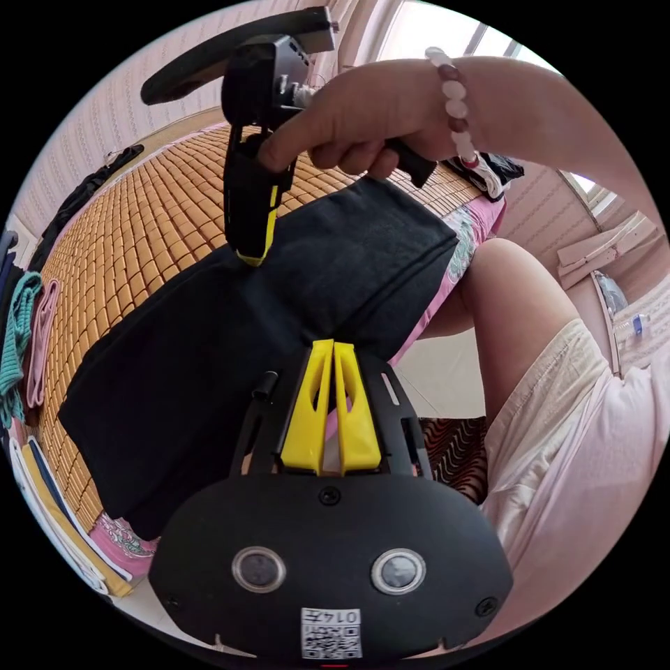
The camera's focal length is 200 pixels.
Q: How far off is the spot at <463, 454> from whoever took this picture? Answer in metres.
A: 0.251 m
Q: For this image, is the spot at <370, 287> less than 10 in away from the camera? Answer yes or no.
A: yes
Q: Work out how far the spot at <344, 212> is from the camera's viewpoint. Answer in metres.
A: 0.242 m
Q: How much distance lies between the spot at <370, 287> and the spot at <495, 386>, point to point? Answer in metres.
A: 0.242 m
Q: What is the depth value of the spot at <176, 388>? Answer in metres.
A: 0.140 m
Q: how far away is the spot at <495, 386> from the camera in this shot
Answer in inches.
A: 9.4 in
